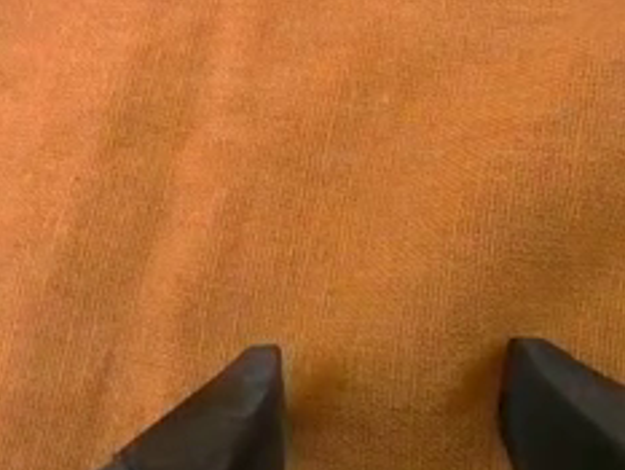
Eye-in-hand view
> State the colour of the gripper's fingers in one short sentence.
The gripper's fingers are dark grey or black.
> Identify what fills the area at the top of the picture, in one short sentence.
It is a piece of woven fabric with soft creases.
> Now find how far the point at <489, 409> is from the cloth @ <315, 55>. Measure in meters.
0.057
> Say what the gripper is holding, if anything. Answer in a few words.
Nothing visible between the fingers.
> What's the range from the camera to the cloth @ <315, 55> in meters?
0.130
> Work out how far the point at <484, 76> is from the camera's viewpoint. Measure in meters.
0.123
